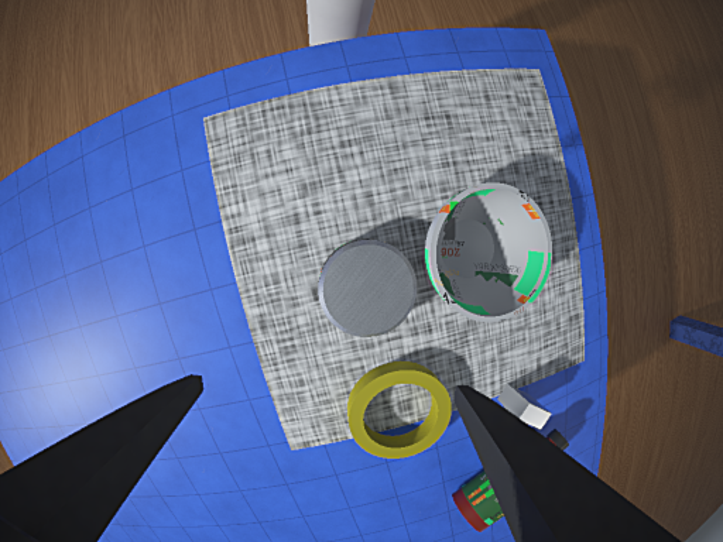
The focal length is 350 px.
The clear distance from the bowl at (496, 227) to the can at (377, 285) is 1.2 centimeters.
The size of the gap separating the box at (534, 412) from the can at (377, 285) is 15.8 centimeters.
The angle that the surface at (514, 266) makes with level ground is 62°.
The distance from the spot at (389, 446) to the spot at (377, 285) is 17.2 centimeters.
